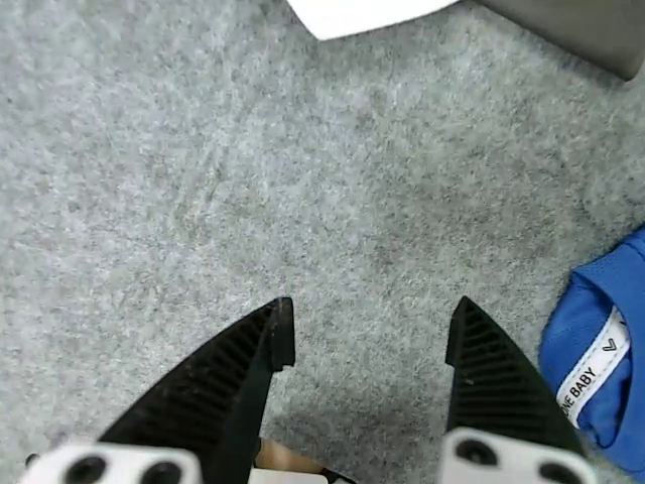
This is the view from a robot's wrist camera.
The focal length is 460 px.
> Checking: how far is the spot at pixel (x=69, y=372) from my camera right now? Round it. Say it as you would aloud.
twenty centimetres
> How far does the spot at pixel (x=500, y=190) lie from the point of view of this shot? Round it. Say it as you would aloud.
seventeen centimetres
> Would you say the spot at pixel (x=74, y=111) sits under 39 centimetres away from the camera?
yes
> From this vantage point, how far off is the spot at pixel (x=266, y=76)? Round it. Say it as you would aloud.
fifteen centimetres
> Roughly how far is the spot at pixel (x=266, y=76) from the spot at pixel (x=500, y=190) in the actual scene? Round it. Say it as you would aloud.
nine centimetres
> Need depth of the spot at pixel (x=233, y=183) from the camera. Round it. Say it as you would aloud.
seventeen centimetres
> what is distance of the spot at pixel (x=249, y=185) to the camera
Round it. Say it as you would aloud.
seventeen centimetres
